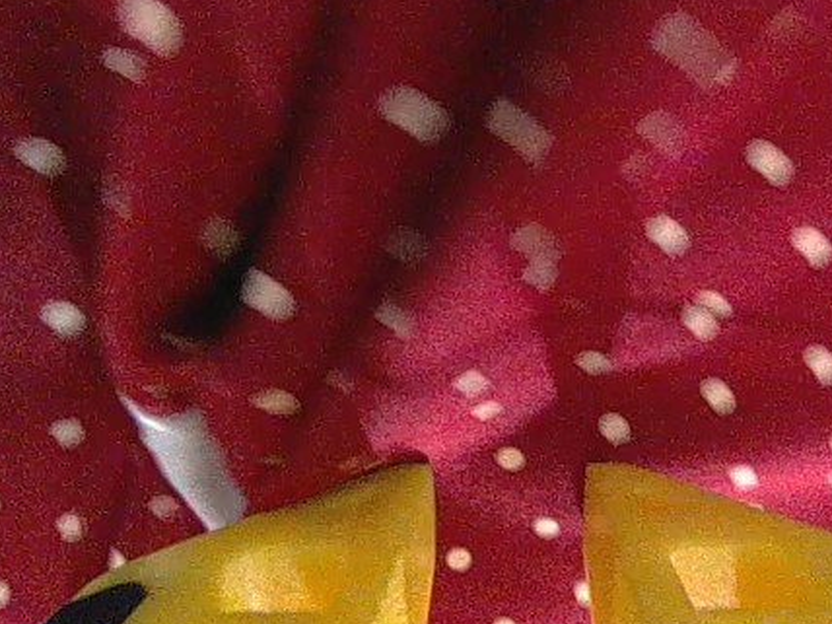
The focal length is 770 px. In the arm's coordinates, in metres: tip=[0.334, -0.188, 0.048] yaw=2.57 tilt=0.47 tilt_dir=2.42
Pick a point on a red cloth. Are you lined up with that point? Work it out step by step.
Red cloth: at (665, 275)
Where the gripper would land: (486, 467)
Offset right in the image ≈ 0.023 m
Offset up in the image ≈ 0.025 m
Image right, in the arm's axes = (cos(yaw), sin(yaw)) = (cos(2.57), sin(2.57)) = (-0.841, 0.541)
Image up, in the arm's axes = (-sin(yaw), cos(yaw)) = (-0.541, -0.841)
Move = offset right × image right + offset up × image up = 0.023 × (-0.841, 0.541) + 0.025 × (-0.541, -0.841) = (-0.033, -0.009) m
Goal = tip + move = (0.334, -0.188) + (-0.033, -0.009) = (0.301, -0.197) m
Length of the move = √((-0.033)² + (-0.009)²) = 0.034 m
Lined up (within 0.02 m)? 0.034 ≥ 0.02, so no
